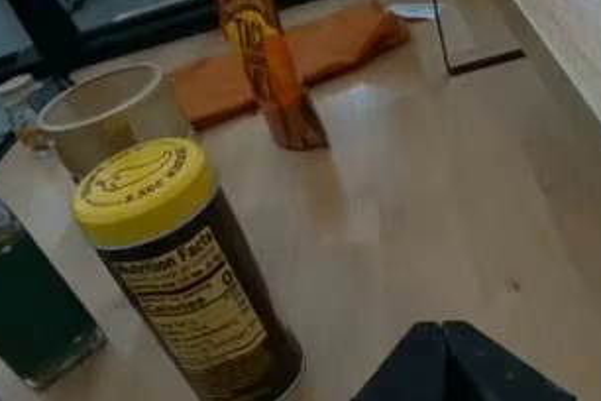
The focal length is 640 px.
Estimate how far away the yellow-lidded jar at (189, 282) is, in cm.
23.2
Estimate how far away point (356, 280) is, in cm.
31.4
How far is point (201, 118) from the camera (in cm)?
49.2
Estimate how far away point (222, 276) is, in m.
0.23
